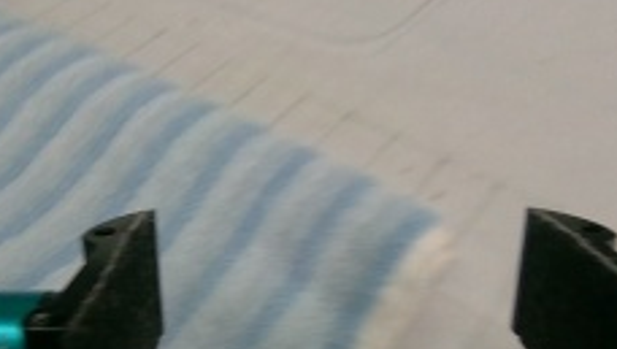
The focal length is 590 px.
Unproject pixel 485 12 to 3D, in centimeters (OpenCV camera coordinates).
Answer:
(7.6, -6.9, 26.6)

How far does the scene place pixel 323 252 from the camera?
0.175 meters

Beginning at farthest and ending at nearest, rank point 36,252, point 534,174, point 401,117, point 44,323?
point 401,117 > point 534,174 > point 36,252 > point 44,323

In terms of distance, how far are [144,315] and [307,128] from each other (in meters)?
0.129

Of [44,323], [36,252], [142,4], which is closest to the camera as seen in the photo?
[44,323]

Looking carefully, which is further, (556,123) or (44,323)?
(556,123)

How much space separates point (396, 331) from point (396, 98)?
0.324 ft

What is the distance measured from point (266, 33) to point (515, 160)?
11.7 centimetres

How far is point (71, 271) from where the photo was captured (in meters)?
0.169

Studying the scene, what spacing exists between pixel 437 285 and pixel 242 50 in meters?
0.134

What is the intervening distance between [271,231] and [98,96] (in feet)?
0.320

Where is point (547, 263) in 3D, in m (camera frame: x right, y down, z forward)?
(0.038, 0.014, 0.094)

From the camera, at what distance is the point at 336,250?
0.574 ft

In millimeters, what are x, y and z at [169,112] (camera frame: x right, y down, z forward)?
(-52, -23, 220)

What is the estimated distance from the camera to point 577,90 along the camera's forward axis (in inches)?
8.94

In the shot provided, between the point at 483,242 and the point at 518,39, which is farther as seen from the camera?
the point at 518,39

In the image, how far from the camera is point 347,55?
24.5cm

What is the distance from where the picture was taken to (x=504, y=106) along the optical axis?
0.725 ft

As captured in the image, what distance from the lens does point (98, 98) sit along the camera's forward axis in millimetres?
227

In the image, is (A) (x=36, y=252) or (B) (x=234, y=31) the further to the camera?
(B) (x=234, y=31)

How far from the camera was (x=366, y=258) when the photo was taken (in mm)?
173

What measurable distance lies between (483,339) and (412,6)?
0.165 meters

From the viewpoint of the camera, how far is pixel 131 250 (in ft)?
0.292
